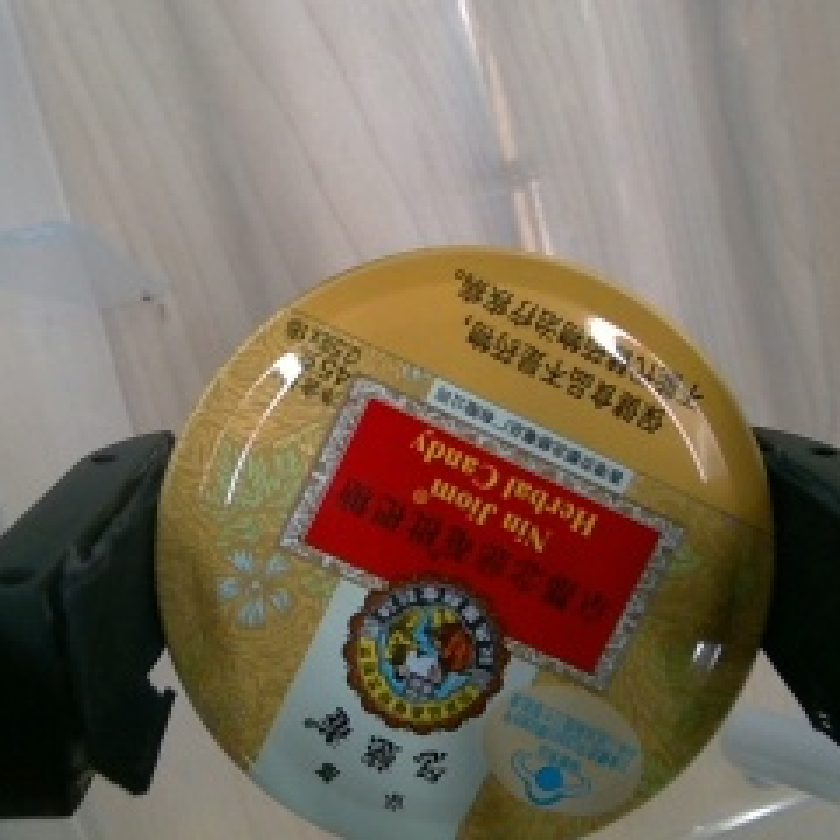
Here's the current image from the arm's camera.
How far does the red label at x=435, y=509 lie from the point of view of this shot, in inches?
3.2 inches
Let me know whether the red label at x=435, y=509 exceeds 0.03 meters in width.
nope
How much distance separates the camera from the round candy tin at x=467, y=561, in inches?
3.2 inches
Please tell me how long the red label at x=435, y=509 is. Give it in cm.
3.4 centimeters
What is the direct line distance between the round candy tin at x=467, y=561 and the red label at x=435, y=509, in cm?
0.7 centimeters
